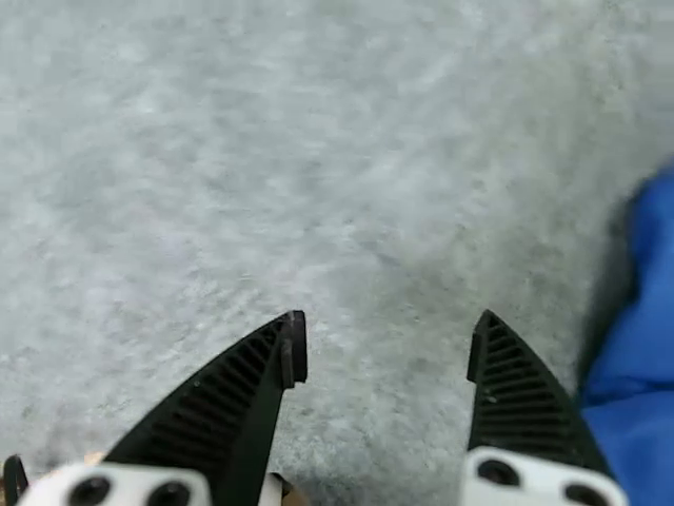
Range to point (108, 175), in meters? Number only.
0.161

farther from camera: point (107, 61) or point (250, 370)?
point (107, 61)

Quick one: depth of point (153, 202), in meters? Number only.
0.164

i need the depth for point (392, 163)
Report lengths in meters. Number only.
0.161

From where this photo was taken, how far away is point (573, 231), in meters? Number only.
0.171

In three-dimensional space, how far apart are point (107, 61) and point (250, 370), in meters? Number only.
0.108

